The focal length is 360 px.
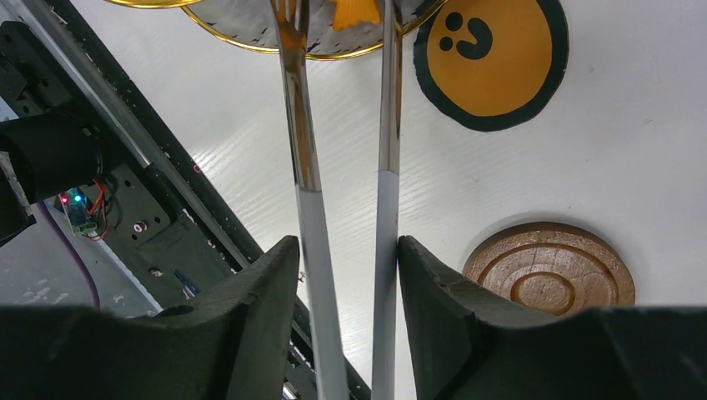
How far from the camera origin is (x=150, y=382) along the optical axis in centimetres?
4.6

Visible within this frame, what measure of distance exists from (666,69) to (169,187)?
35.2 centimetres

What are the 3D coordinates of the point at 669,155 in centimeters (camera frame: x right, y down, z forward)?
(17.9, -2.6, 20.2)

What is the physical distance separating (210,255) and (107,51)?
0.612 ft

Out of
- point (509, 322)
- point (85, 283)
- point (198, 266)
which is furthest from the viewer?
point (85, 283)

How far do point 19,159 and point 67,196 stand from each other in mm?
99

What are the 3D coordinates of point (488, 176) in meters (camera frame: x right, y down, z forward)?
(0.090, -0.016, 0.235)

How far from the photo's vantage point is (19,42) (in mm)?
283

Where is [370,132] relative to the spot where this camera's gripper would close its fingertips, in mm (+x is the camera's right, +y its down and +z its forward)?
(14, -64, 95)

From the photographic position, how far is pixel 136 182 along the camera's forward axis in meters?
0.31

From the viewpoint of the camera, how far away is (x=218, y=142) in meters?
0.28

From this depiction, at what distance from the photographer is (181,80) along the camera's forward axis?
26.8 centimetres

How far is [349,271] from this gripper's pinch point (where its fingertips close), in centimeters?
15.4

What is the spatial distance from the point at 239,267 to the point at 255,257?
20 mm

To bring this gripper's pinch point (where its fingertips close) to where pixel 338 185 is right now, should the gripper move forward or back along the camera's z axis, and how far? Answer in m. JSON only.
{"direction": "forward", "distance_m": 0.119}

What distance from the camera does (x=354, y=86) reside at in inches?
9.25

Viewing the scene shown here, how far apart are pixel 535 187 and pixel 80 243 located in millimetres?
425

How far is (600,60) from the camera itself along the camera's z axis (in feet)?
0.63

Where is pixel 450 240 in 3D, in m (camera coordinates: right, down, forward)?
(0.072, 0.028, 0.261)

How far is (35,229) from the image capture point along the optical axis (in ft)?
1.26

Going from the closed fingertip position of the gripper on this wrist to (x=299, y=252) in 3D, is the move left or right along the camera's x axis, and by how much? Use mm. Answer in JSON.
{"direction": "left", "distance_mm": 19}

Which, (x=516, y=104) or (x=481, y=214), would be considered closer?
(x=516, y=104)

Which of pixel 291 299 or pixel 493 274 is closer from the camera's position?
pixel 291 299

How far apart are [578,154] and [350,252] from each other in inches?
6.71

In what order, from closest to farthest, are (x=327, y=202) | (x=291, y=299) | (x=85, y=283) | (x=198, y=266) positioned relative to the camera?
(x=291, y=299) → (x=327, y=202) → (x=198, y=266) → (x=85, y=283)

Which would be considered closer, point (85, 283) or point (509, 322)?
point (509, 322)

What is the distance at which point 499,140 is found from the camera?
224mm
